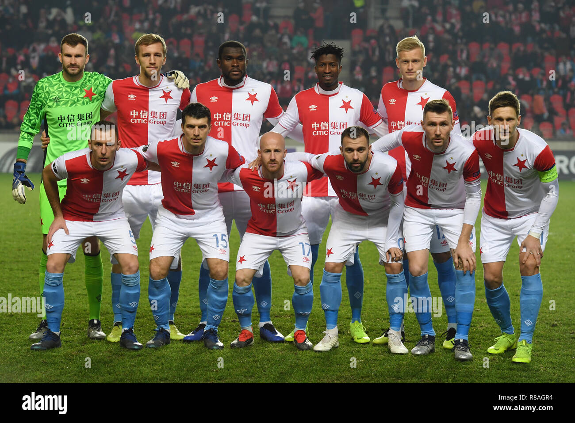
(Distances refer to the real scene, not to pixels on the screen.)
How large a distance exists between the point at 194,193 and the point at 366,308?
7.32ft

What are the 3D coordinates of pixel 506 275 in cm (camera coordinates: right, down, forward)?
(261, 76, 769)

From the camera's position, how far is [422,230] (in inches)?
197

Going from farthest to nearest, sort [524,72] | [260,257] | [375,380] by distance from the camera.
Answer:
[524,72] → [260,257] → [375,380]

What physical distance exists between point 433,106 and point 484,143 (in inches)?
19.8

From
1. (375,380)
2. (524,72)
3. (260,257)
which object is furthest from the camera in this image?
(524,72)

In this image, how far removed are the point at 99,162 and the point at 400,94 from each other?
2.57 meters

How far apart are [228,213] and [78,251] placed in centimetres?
431

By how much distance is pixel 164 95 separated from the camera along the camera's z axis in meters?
5.49

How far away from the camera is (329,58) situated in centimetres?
543

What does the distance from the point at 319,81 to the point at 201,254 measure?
12.6 feet

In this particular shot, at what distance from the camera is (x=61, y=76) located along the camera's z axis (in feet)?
17.9

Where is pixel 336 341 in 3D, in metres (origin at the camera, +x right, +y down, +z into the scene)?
(0.39, 1.03, 5.11)

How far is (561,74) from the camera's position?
19.9m

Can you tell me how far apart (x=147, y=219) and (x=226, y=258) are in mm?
7469

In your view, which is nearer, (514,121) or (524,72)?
(514,121)

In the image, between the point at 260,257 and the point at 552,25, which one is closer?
the point at 260,257

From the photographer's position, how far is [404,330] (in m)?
5.57

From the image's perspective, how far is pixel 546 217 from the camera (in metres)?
4.66

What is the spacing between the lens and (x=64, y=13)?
2105 centimetres

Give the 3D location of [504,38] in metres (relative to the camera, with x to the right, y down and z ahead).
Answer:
(7.10, -5.66, 21.08)

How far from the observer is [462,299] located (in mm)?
4863

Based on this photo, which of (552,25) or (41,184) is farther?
(552,25)
